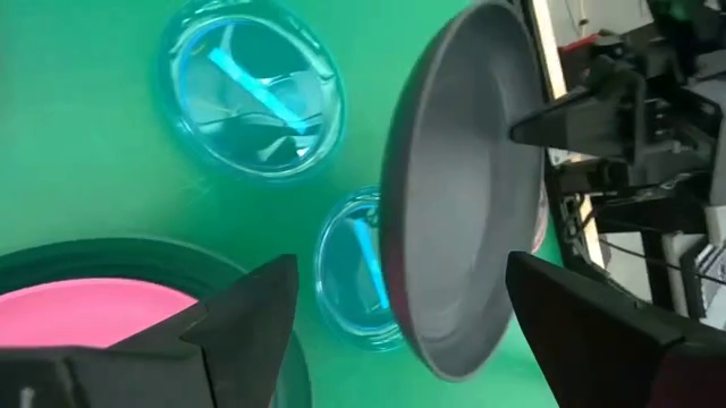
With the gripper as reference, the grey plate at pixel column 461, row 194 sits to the right.
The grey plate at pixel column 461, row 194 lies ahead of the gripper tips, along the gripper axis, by 131 millimeters.
